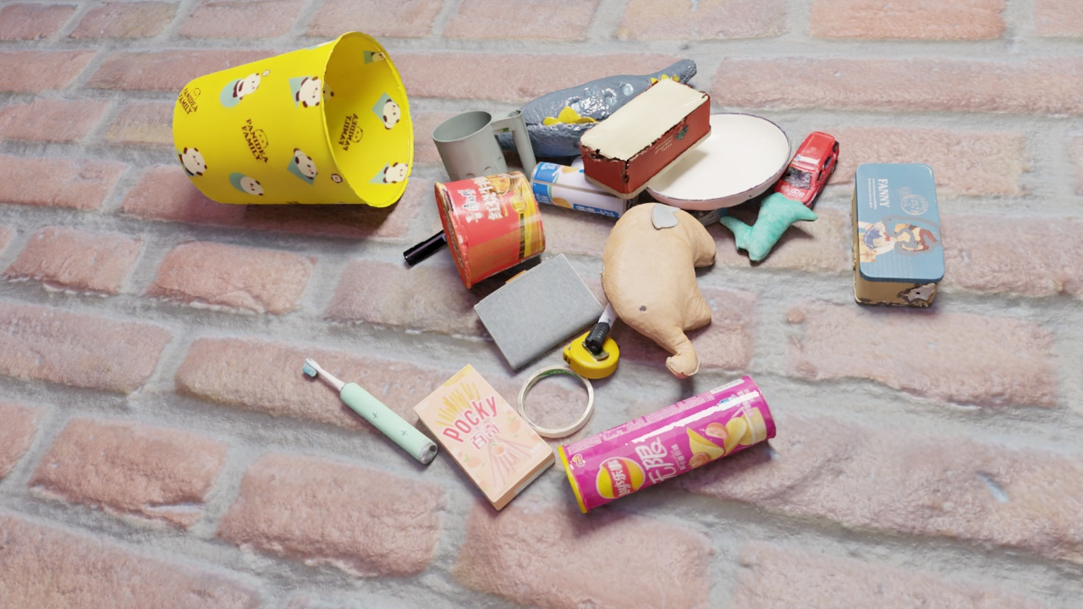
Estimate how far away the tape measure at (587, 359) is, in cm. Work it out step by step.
Edges: (562, 355), (620, 355)
Physical size ≈ 6.5 cm
Apparent size = 620 - 562 = 58 px
Focal length ≈ 780 px
Distance from the camera = focal length * physical size / apparent size = 780 * 6.5 / 58 = 87.4 cm
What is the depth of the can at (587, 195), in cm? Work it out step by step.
Edges: (530, 179), (633, 200)
Physical size ≈ 13.7 cm
Apparent size = sqrt((633 - 530)^2 + (200 - 179)^2) = 105 px
Distance from the camera = focal length * physical size / apparent size = 780 * 13.7 / 105 = 101.8 cm
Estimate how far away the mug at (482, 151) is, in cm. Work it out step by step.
Edges: (435, 145), (531, 145)
Physical size ≈ 12.8 cm
Apparent size = 531 - 435 = 96 px
Distance from the camera = focal length * physical size / apparent size = 780 * 12.8 / 96 = 104.0 cm
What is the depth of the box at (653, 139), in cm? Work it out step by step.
Edges: (590, 183), (699, 91)
Physical size ≈ 17.7 cm
Apparent size = sqrt((699 - 590)^2 + (183 - 91)^2) = 143 px
Distance from the camera = focal length * physical size / apparent size = 780 * 17.7 / 143 = 96.5 cm
